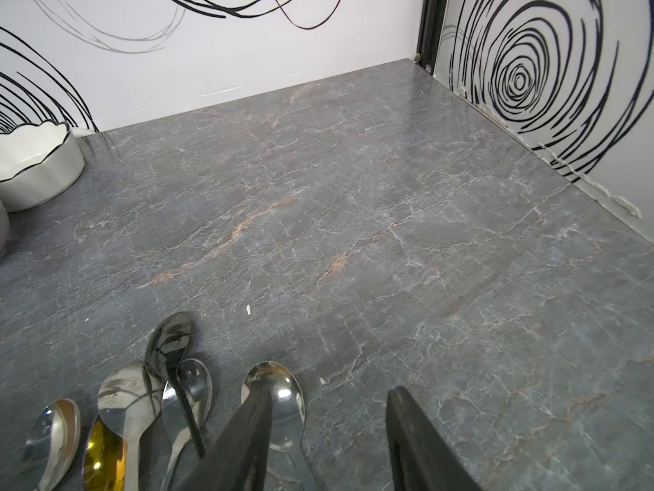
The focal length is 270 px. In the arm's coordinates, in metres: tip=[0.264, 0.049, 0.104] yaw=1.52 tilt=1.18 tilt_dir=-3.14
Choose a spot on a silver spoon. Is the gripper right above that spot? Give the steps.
Silver spoon: at (283, 396)
Where the gripper would land: (351, 444)
Offset right in the image ≈ -0.043 m
Offset up in the image ≈ 0.024 m
Image right, in the arm's axes = (cos(yaw), sin(yaw)) = (cos(1.52), sin(1.52)) = (0.051, 0.999)
Image up, in the arm's axes = (-sin(yaw), cos(yaw)) = (-0.999, 0.051)
Move = offset right · image right + offset up · image up = -0.043 · (0.051, 0.999) + 0.024 · (-0.999, 0.051) = (-0.026, -0.042) m
New position = tip + move = (0.264, 0.049) + (-0.026, -0.042) = (0.238, 0.007) m
Distance to move = √((-0.026)² + (-0.042)²) = 0.049 m
Lined up (within 0.02 m)? 0.049 ≥ 0.02, so no
